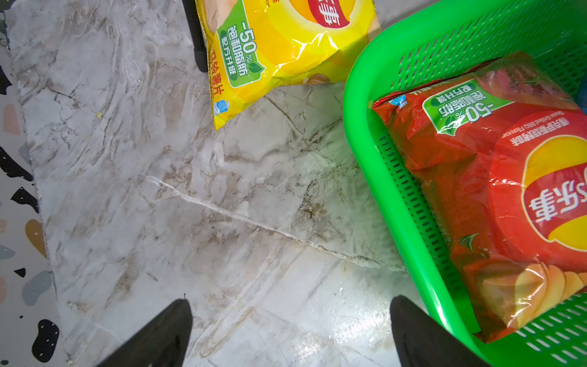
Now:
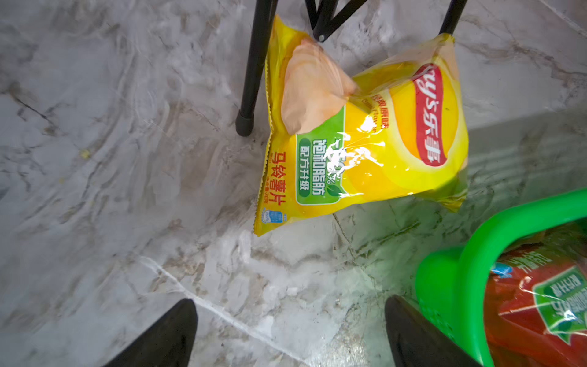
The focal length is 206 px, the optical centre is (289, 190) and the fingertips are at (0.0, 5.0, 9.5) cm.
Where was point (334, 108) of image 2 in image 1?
out of view
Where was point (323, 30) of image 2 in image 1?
out of view
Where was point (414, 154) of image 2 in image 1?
[308, 19]
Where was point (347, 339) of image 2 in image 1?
[310, 208]
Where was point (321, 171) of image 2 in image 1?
[239, 53]
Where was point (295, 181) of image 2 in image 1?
[225, 69]
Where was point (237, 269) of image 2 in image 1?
[215, 172]
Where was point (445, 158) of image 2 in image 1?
[347, 21]
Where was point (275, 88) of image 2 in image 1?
[201, 6]
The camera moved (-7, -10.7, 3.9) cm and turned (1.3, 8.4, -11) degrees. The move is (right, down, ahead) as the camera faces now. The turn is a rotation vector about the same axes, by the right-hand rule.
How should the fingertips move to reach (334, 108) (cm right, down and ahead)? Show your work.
Same point in image 1: out of view, so can't triangulate
Depth by eye ≈ 13.1 cm
Right of the camera ≈ 2.9 cm
Down from the camera ≈ -4.9 cm
From the fingertips = (right, down, depth) − fingertips = (2.9, -4.9, 13.1) − (0.0, 5.0, 9.5) = (2.9, -9.9, 3.6) cm
Between the fingers? no
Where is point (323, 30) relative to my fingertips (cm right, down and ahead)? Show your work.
Same point in image 1: out of view, so can't triangulate
Depth by eye ≈ 21.4 cm
Right of the camera ≈ 3.5 cm
Down from the camera ≈ -15.6 cm
From the fingertips = (right, down, depth) − fingertips = (3.5, -15.6, 21.4) − (0.0, 5.0, 9.5) = (3.5, -20.6, 11.9) cm
Between the fingers? no
